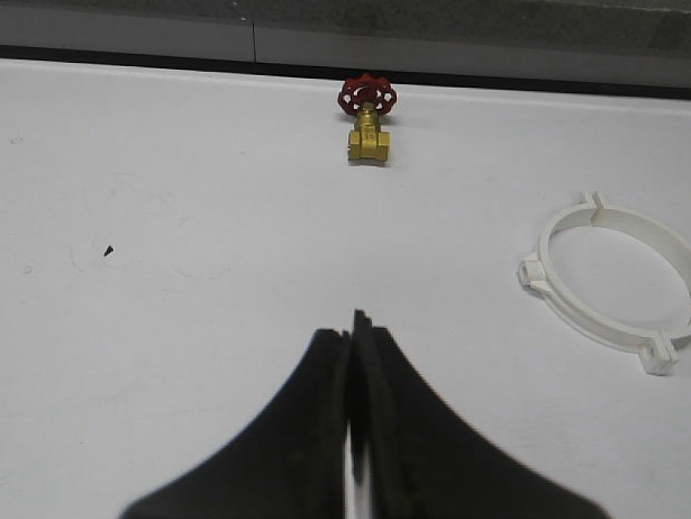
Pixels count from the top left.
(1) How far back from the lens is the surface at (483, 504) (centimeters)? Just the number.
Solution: 6.2
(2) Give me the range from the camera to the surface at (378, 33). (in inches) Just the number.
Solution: 19.9
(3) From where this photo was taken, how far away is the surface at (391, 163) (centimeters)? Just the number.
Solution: 47.0
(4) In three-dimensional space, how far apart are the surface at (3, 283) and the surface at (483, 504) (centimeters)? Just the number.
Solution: 38.7
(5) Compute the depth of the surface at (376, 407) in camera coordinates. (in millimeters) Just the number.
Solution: 87
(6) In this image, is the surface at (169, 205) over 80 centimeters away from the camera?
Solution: no
